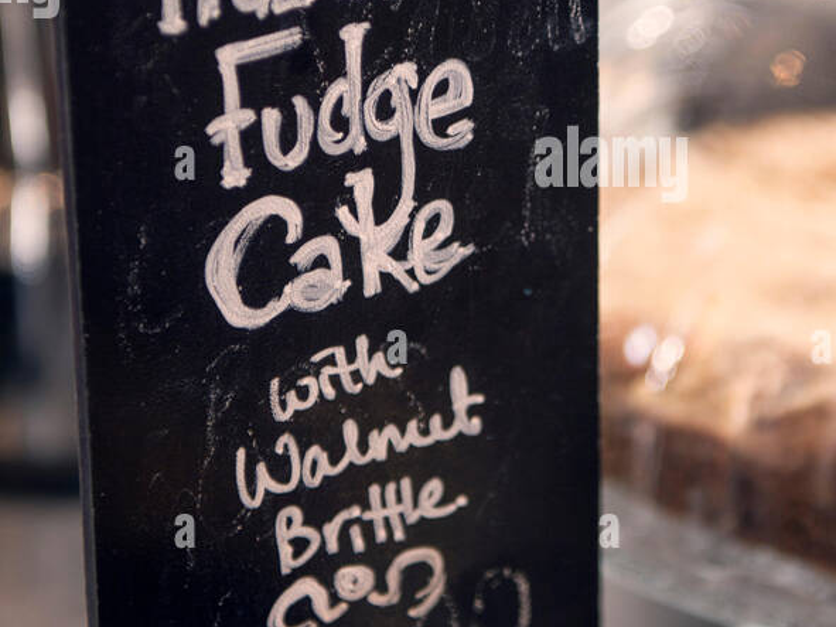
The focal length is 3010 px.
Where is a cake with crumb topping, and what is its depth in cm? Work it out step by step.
Position in the image: (814, 336)
Edges: (794, 552), (832, 111)
Span in pixels = √((832 - 794)² + (552 - 111)²) = 443 px
Actual span ≈ 12.8 cm
Distance from the camera = focal length × actual span / span in pixels = 3010 × 12.8 / 443 = 87.0 cm
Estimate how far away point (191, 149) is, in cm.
65.9
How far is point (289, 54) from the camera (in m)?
0.670
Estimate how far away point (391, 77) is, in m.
0.688
